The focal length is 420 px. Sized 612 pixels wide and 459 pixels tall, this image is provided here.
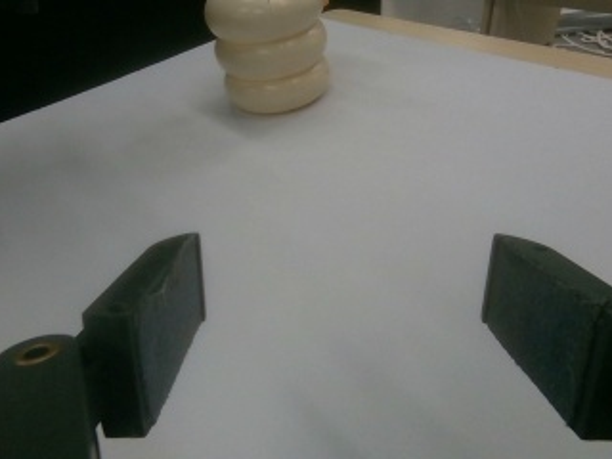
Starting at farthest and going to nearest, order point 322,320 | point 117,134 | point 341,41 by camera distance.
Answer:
point 341,41 > point 117,134 > point 322,320

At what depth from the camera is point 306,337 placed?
0.698 feet

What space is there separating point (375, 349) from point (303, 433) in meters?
0.052

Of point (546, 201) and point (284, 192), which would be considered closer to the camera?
point (546, 201)

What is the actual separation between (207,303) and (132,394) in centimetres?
17.1

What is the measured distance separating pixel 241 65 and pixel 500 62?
255mm

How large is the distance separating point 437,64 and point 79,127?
368mm

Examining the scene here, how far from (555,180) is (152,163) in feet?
1.006

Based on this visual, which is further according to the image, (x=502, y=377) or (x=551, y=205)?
(x=551, y=205)

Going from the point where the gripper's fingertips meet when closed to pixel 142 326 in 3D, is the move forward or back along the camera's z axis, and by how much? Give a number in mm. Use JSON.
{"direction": "back", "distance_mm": 43}

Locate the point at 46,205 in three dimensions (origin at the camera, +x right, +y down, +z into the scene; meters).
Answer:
(-0.204, -0.019, 0.325)

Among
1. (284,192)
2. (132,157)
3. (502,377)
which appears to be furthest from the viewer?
(132,157)

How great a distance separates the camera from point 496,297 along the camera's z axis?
0.318ft

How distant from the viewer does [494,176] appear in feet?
0.937

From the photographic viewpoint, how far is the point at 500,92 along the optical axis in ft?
1.205

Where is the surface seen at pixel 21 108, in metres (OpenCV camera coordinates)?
(-0.354, -0.151, 0.514)

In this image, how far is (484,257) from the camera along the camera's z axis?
0.236 m

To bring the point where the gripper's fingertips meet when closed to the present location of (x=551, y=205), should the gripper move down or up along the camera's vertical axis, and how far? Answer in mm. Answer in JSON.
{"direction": "up", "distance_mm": 21}

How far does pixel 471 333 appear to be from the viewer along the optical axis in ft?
0.664

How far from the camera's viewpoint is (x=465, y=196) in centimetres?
27.4

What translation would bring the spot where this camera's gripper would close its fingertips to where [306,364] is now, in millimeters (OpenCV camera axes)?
(-8, 59, 90)

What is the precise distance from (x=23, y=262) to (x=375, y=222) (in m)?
0.238

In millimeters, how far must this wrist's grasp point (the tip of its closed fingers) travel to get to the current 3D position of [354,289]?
123

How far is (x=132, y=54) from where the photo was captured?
1.877ft

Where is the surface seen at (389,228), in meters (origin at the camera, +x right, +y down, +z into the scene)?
(0.052, -0.001, 0.262)

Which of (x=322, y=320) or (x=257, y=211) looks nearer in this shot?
(x=322, y=320)

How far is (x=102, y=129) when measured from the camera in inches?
16.08
